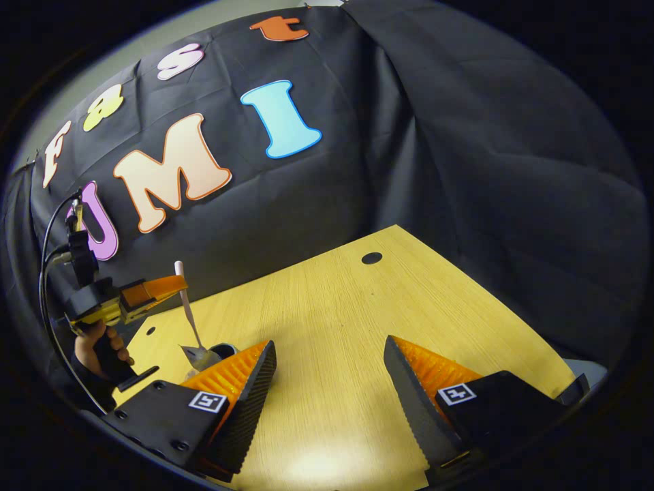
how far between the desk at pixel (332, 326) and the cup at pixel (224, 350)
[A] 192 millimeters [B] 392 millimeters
[A] 192 millimeters
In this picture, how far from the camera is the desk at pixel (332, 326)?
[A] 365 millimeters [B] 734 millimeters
[A] 365 millimeters
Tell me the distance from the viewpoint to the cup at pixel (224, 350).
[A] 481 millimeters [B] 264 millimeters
[B] 264 millimeters
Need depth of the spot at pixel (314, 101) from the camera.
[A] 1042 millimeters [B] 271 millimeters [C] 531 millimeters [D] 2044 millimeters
[C] 531 millimeters
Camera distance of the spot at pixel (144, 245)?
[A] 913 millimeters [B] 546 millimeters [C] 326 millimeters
[B] 546 millimeters
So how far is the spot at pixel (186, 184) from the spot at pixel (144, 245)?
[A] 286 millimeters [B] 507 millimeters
[A] 286 millimeters
